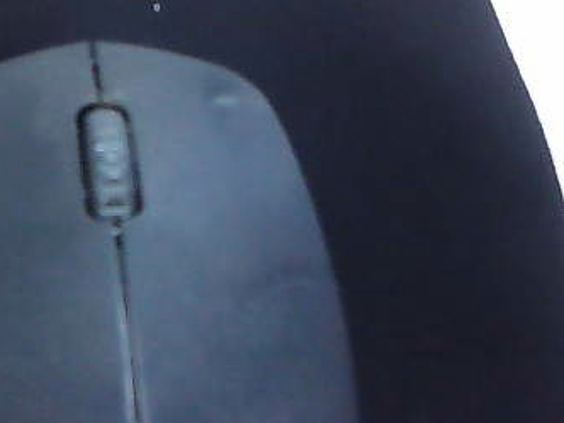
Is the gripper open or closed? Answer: Can't tell; no gripper is visible.
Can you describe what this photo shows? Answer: A grey computer mouse is seen close up from above, with part of it cut off by the left and bottom edges. It lies on a dark surface with a curved edge, and a bright white area shows beyond that edge at the upper right.
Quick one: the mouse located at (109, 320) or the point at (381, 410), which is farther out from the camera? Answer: the point at (381, 410)
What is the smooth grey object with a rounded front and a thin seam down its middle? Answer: It is a computer mouse.
